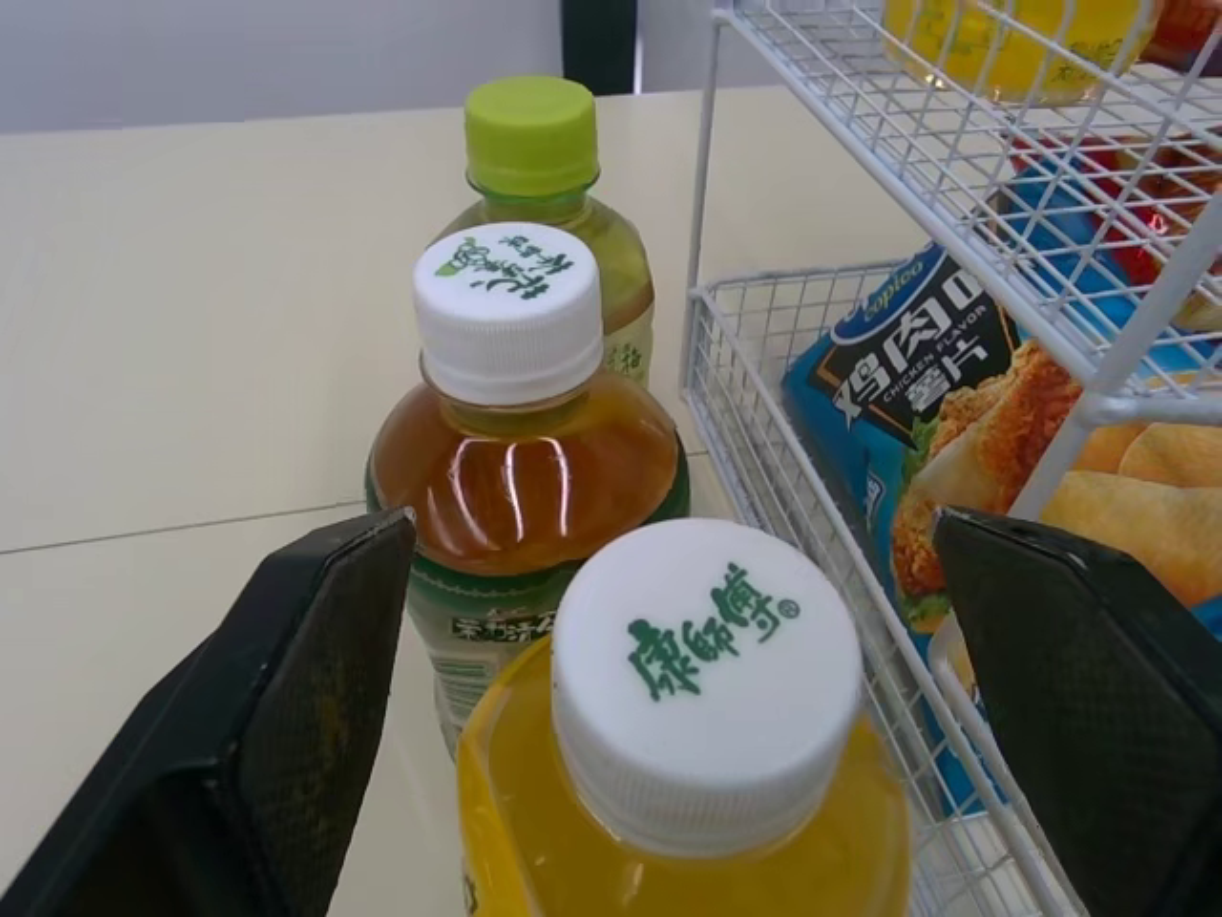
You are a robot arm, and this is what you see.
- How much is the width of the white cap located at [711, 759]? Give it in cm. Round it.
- Approx. 3 centimeters.
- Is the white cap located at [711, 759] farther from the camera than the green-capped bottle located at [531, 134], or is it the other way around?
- The green-capped bottle.
